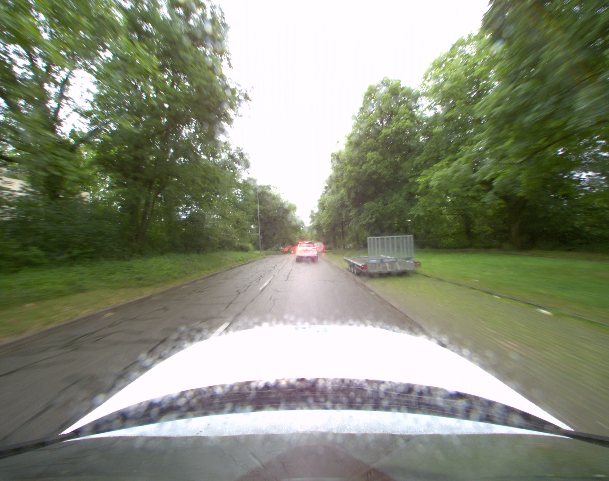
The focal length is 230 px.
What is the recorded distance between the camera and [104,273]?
8.31m

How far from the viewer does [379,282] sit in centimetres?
806

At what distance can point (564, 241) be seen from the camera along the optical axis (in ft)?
62.0

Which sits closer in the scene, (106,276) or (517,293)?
(517,293)

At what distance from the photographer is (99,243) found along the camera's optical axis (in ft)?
32.8

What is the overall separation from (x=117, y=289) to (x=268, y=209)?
3866cm

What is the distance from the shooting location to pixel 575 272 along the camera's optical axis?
7.09 m

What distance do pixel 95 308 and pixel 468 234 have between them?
3182 cm

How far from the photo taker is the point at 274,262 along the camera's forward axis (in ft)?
63.4

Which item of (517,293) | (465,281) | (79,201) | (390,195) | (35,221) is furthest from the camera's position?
(390,195)

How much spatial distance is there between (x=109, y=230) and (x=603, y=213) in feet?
102

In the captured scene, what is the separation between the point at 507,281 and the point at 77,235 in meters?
15.3

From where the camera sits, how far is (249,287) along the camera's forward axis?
7895 mm

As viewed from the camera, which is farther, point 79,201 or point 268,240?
point 268,240

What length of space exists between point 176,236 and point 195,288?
27.4 feet

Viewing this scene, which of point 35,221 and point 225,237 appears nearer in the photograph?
point 35,221

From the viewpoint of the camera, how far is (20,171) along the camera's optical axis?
42.5 feet

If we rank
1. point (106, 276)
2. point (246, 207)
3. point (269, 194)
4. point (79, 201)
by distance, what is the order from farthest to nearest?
point (269, 194), point (246, 207), point (79, 201), point (106, 276)

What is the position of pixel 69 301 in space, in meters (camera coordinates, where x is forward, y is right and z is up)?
(5.81, -6.09, -1.58)

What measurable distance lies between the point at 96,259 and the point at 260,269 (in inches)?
295

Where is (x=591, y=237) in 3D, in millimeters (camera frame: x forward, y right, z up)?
(17886, 22165, 103)

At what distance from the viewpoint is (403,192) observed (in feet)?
62.3

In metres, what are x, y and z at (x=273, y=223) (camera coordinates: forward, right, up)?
(49.72, -7.65, 3.29)
